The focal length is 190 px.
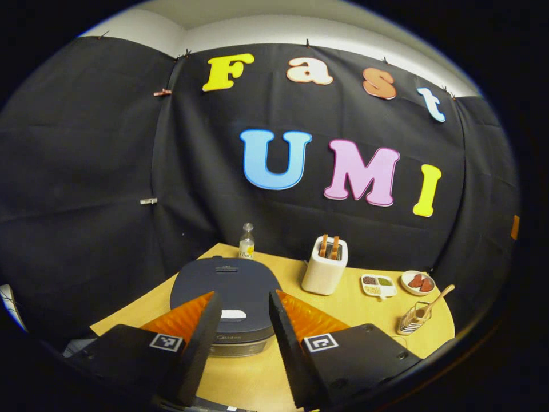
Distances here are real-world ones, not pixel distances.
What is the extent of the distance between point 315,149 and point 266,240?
557 millimetres

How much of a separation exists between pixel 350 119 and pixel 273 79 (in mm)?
455

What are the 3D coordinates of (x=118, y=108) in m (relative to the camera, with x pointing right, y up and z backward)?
(-0.735, 0.565, -0.529)

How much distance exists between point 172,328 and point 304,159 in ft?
2.76

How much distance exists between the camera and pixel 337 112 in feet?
2.43

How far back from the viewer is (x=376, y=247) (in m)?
0.84

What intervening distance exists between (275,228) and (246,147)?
18.49 inches

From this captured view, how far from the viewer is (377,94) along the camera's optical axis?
66.2 cm

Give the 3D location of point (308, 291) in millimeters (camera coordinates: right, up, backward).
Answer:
(132, -347, -597)

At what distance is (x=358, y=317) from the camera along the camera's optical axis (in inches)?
17.56

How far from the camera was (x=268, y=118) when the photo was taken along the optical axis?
31.70 inches

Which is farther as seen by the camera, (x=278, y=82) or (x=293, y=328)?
(x=278, y=82)

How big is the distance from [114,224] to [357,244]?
121.3 cm

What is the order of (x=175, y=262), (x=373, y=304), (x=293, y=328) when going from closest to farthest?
(x=293, y=328) < (x=373, y=304) < (x=175, y=262)

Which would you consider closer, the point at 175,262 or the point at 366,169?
the point at 366,169

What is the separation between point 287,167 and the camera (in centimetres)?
84.6

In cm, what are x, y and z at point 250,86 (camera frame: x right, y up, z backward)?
(-9.9, 71.2, -77.5)

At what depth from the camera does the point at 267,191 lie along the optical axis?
0.89 m

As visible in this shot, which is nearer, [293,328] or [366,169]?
[293,328]

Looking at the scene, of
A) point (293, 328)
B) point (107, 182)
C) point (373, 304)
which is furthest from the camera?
point (107, 182)

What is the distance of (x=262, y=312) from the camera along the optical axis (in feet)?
0.85

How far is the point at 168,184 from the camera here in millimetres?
919

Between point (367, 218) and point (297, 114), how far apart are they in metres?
0.65
